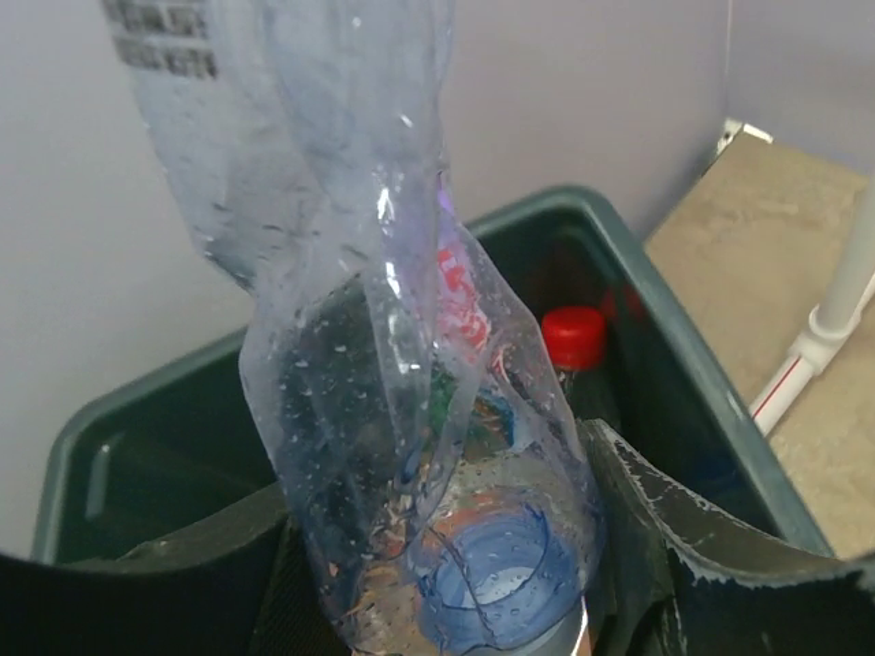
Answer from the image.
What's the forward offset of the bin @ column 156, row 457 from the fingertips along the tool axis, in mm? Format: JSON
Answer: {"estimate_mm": 63}
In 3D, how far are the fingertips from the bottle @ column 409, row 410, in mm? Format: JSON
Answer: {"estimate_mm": 63}
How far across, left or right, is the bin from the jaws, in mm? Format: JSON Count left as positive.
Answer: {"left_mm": 167}
